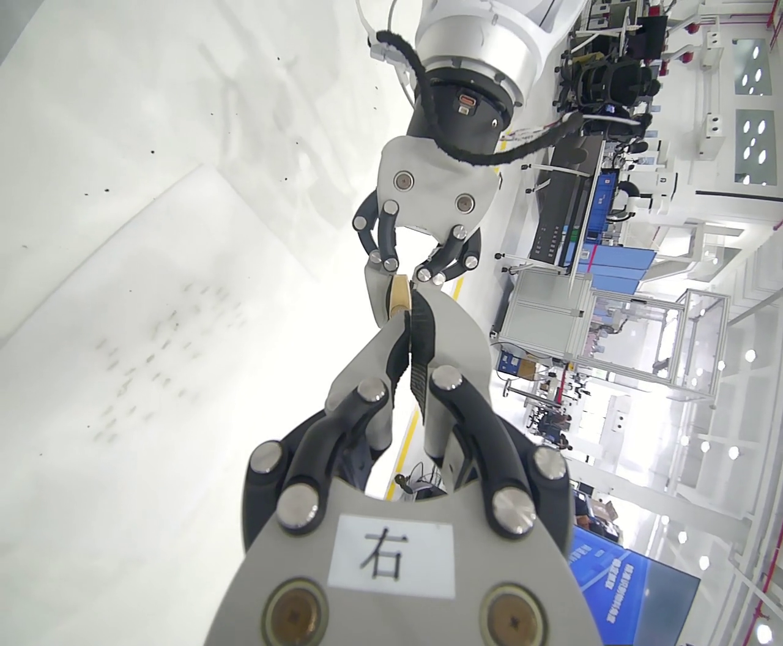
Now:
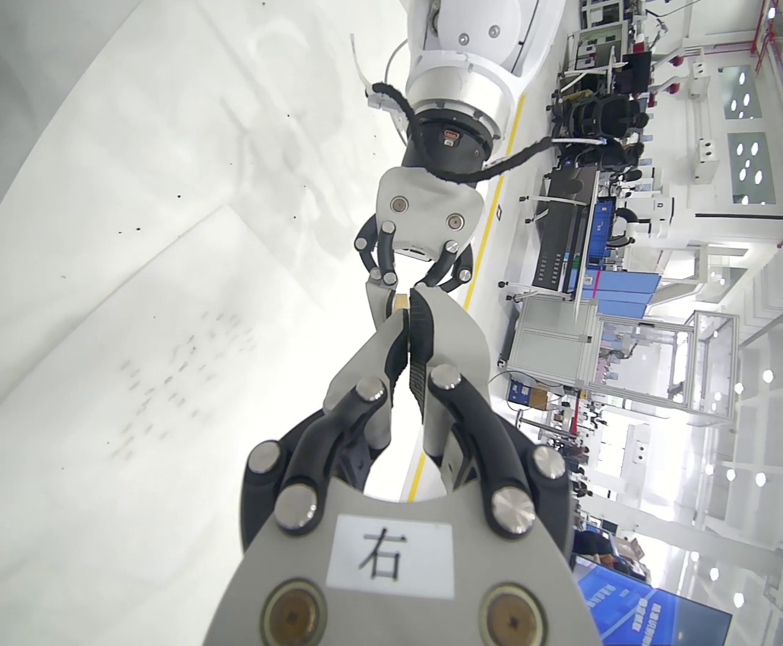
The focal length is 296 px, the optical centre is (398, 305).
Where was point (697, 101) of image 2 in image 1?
[708, 73]
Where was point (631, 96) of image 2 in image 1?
[643, 63]
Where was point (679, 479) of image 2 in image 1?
[655, 448]
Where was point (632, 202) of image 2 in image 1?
[635, 176]
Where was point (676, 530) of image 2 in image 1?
[648, 495]
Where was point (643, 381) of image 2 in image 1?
[629, 355]
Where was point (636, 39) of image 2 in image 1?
[652, 2]
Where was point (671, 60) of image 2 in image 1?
[687, 27]
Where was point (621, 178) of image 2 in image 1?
[626, 150]
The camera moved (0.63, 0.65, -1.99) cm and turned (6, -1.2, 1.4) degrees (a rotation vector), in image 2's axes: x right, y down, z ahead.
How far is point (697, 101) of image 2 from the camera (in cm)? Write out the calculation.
Match in image 1: (708, 73)
Lens distortion: too large to triangulate
Estimated depth ≈ 456.0 cm
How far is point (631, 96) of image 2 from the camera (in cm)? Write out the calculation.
Match in image 1: (643, 63)
Lens distortion: too large to triangulate
Estimated depth ≈ 362.1 cm
